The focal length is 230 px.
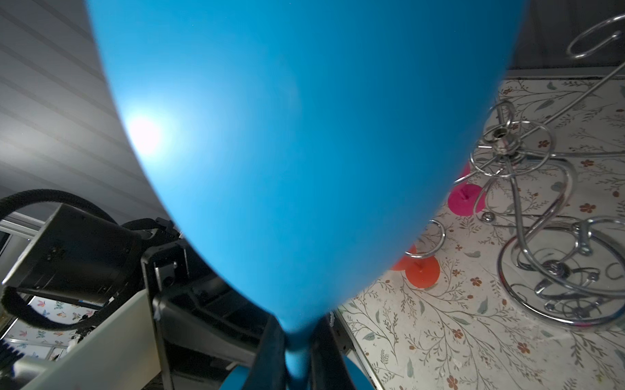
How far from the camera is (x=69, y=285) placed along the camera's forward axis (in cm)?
15.5

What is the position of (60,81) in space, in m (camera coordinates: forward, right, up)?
(0.479, -0.563, 0.235)

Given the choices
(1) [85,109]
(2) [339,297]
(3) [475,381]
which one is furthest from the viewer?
(1) [85,109]

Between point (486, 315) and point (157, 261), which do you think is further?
point (486, 315)

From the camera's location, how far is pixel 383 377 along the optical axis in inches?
19.31

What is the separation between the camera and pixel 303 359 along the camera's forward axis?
7.9 centimetres

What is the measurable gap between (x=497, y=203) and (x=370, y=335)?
1.257 ft

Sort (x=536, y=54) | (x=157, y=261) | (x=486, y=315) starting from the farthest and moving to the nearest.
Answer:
(x=536, y=54)
(x=486, y=315)
(x=157, y=261)

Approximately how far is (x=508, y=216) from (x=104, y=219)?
61.8cm

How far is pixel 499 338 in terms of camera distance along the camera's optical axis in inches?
15.74

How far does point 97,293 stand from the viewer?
166 mm

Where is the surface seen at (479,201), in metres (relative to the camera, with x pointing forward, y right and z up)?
(0.514, 0.358, -0.013)

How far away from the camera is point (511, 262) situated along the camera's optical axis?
0.42 meters

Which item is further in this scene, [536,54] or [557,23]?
[536,54]

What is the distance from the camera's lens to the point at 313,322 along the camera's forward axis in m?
0.08

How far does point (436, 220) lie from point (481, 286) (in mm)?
150

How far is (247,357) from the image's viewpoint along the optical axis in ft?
0.35

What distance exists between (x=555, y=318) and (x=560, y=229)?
0.13 m

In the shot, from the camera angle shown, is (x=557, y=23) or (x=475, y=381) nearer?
(x=475, y=381)

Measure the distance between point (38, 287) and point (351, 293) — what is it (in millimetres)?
209

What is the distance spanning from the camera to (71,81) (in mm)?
485

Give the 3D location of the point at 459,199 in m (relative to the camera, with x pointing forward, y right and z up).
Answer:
(0.544, 0.336, -0.009)

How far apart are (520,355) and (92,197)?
957 mm
